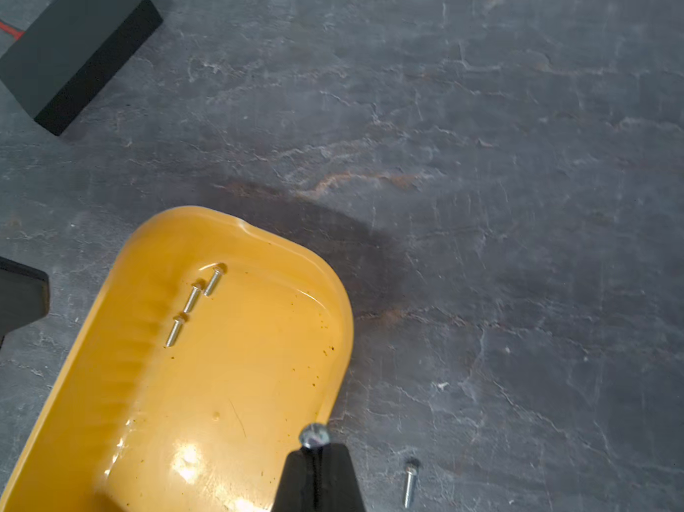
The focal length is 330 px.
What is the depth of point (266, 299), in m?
0.260
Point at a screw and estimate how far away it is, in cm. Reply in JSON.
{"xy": [179, 318], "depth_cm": 26.6}
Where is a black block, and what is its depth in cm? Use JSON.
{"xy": [83, 38], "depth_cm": 32.9}
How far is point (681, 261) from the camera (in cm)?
21.4
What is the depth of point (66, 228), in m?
0.316
